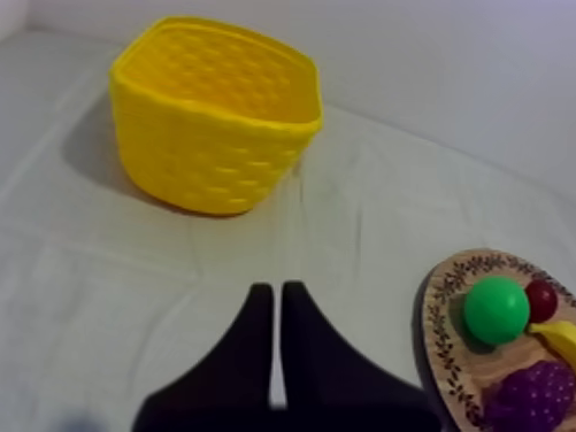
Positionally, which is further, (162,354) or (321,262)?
(321,262)

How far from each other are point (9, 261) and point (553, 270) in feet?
2.117

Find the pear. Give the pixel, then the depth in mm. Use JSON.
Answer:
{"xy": [496, 309], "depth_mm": 375}

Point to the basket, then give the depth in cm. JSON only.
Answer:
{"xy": [212, 116], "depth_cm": 33.5}

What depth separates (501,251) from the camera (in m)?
0.539

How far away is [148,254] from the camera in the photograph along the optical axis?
1.208ft

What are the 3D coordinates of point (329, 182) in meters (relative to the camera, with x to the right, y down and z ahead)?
(0.050, -0.041, 0.532)

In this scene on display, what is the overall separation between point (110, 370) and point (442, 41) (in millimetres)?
611

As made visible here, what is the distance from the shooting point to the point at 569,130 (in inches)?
26.57

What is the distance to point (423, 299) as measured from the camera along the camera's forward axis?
416 millimetres

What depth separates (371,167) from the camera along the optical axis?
0.588m

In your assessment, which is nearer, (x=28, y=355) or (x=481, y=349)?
(x=28, y=355)

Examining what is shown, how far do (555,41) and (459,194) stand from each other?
0.313 metres

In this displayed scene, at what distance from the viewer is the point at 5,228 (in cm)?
32.9

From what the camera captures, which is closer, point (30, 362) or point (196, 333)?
point (30, 362)

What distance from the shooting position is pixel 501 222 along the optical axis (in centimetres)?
59.6

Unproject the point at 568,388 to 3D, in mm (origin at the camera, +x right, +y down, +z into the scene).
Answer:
(252, 153, 317)

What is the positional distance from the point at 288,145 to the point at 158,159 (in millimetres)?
112

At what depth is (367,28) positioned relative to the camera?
604mm
